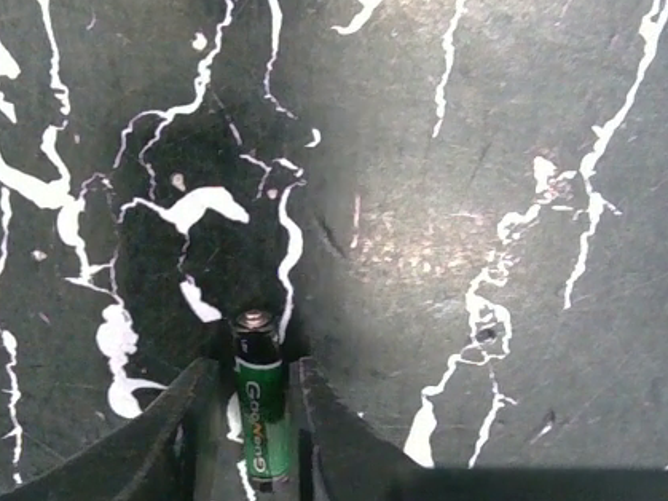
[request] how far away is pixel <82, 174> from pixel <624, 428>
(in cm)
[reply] About 13.4 centimetres.
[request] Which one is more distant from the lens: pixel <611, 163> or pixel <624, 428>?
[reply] I'd go with pixel <624, 428>.
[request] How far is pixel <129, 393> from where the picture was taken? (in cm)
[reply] It's roughly 14.9 centimetres from the lens.
